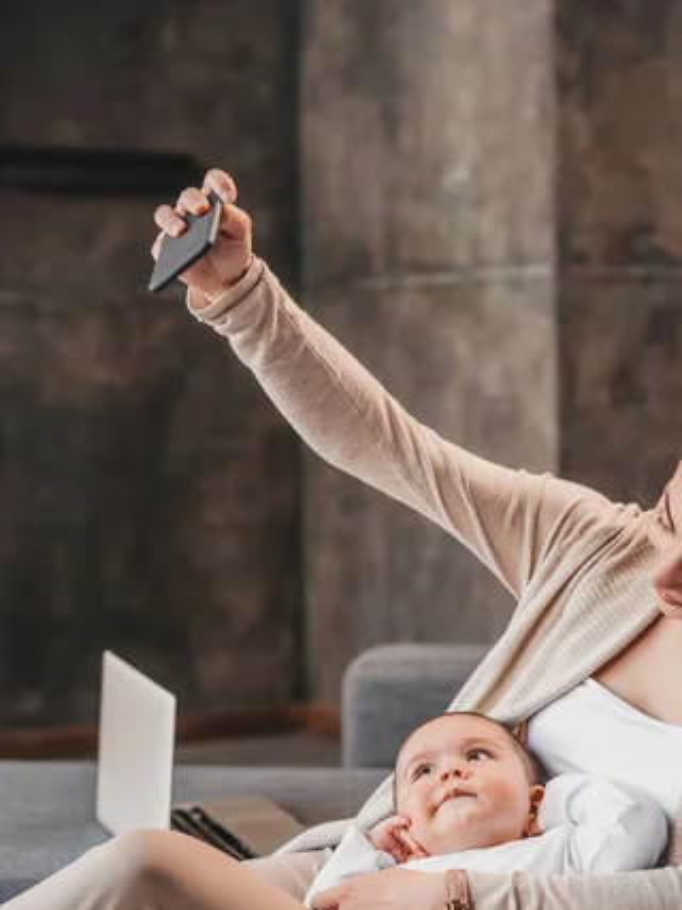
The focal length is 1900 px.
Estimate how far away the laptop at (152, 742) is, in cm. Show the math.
Edge pixels: (105, 652), (288, 838)
Physical size ≈ 36.6 cm
Apparent size = √((288 − 105)² + (838 − 652)²) = 261 px
Depth = focal length × physical size / apparent size = 1900 × 36.6 / 261 = 266.4 cm
